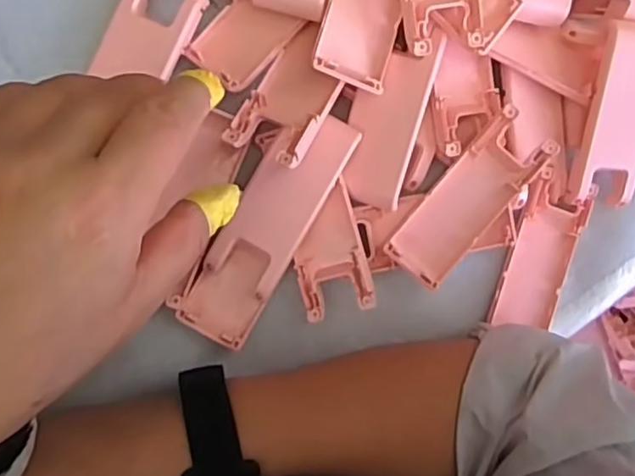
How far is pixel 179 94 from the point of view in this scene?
0.711 ft

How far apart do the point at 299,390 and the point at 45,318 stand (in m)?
0.157

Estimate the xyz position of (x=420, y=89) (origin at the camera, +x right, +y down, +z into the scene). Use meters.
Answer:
(0.054, -0.078, 0.339)

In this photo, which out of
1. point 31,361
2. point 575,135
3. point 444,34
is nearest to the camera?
point 31,361

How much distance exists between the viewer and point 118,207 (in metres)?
0.191

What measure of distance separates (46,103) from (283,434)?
0.573 feet

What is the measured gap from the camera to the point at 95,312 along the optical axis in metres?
0.200

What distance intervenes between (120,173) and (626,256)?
31.2 cm

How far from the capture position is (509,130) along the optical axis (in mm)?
361

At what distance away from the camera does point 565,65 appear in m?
0.372

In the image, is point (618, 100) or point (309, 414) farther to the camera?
point (618, 100)

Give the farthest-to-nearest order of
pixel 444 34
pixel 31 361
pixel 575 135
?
pixel 575 135
pixel 444 34
pixel 31 361

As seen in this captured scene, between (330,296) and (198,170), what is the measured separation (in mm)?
100

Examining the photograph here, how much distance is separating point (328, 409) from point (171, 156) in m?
0.160

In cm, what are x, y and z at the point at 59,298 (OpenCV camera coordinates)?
(-7.3, 1.7, 18.9)

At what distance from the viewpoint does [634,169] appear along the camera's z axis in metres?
0.367

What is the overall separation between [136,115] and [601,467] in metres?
0.228

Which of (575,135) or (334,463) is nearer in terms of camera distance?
(334,463)

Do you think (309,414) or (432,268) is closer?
(309,414)

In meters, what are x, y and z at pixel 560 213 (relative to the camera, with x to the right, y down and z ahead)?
(0.144, -0.015, 0.379)

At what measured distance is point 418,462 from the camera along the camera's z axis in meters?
0.312

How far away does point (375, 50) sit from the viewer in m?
0.334

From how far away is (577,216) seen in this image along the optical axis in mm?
378
